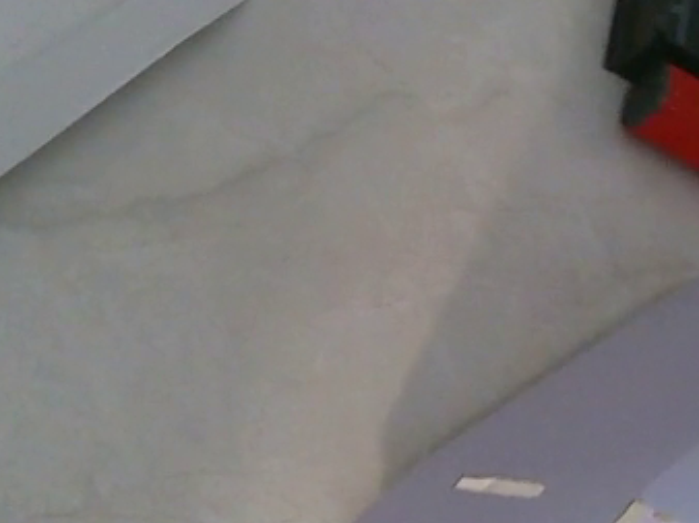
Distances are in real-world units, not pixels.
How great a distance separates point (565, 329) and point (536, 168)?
0.083 m

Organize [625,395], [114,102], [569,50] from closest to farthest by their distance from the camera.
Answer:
[625,395] → [114,102] → [569,50]

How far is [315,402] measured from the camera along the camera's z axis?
1.087ft

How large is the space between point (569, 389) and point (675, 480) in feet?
0.373

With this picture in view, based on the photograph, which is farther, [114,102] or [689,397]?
[114,102]

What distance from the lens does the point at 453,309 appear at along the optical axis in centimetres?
36.7

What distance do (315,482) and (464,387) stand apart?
0.081 metres

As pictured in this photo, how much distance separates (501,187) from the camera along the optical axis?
1.296 ft

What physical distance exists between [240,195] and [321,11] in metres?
0.101

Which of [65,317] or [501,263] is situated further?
[501,263]

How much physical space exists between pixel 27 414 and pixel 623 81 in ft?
1.118

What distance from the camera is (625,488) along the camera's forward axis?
0.715 ft

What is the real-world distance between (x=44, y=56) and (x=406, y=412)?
19.4cm

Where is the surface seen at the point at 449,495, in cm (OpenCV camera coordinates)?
(3.5, 8.2, 27.6)

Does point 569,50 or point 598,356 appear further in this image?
point 569,50

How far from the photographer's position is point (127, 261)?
322 mm

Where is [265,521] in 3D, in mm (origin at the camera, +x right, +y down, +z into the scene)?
(-32, 100, 310)

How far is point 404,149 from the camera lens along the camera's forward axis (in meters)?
0.381

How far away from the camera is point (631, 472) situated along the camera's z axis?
226mm

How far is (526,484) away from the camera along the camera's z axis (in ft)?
0.834

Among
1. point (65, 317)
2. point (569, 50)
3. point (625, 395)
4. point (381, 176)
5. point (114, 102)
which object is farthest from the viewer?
point (569, 50)

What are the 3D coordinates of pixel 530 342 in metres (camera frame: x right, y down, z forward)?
(0.086, 0.038, 0.376)

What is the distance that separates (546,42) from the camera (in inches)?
17.02
